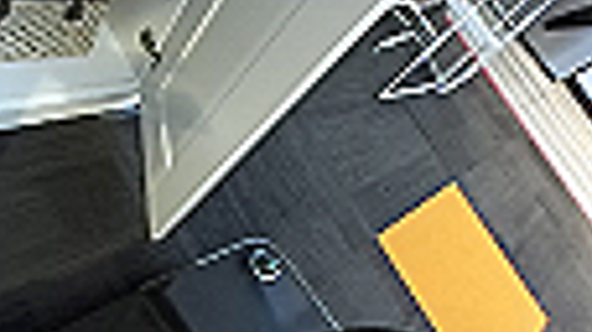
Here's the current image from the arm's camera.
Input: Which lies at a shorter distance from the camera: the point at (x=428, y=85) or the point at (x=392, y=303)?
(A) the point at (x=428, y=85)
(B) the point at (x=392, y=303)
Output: (B)
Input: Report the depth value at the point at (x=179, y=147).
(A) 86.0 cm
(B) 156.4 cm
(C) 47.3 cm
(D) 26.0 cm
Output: (A)
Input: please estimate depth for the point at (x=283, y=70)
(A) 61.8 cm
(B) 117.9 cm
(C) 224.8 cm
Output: (A)
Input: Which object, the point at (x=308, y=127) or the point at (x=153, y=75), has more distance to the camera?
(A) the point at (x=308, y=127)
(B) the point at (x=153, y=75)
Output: (A)
